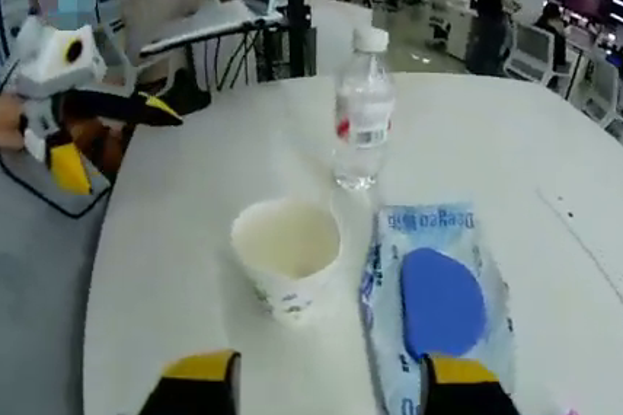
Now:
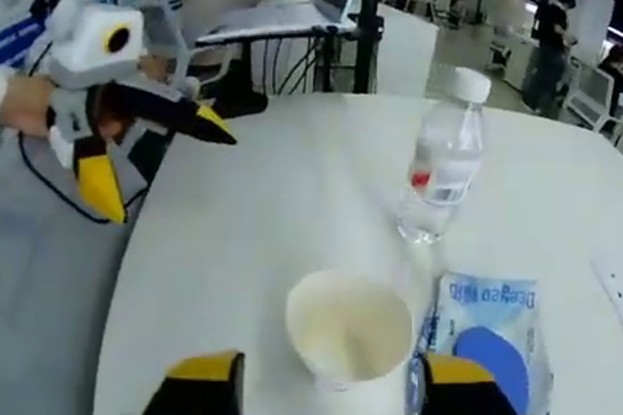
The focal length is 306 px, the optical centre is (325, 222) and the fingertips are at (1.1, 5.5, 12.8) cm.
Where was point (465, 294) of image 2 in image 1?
[404, 223]
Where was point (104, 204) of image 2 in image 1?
[74, 181]
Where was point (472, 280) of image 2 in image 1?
[408, 209]
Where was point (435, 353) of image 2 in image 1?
[383, 278]
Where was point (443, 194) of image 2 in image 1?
[365, 137]
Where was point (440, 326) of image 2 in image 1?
[383, 252]
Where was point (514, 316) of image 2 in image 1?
[456, 237]
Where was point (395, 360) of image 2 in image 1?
[329, 258]
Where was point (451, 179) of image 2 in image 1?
[369, 121]
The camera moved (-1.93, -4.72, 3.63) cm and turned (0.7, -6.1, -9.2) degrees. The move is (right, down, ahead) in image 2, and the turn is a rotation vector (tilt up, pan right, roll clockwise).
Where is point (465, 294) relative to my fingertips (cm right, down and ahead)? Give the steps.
Same point in image 1: (404, 223)
Lens distortion: too large to triangulate
Estimated depth ~ 25.1 cm
Right of the camera ~ 12.6 cm
Down from the camera ~ 6.6 cm
Offset = (right, down, depth) - fingertips = (12.6, 6.6, 25.1) - (1.1, 5.5, 12.8) = (11.5, 1.1, 12.3) cm
Between the fingers? no
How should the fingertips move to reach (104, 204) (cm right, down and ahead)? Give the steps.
Same point in image 1: (74, 181)
Lens distortion: too large to triangulate
Estimated depth ~ 15.3 cm
Right of the camera ~ -13.7 cm
Down from the camera ~ -1.1 cm
Offset = (right, down, depth) - fingertips = (-13.7, -1.1, 15.3) - (1.1, 5.5, 12.8) = (-14.8, -6.6, 2.5) cm
Between the fingers? no
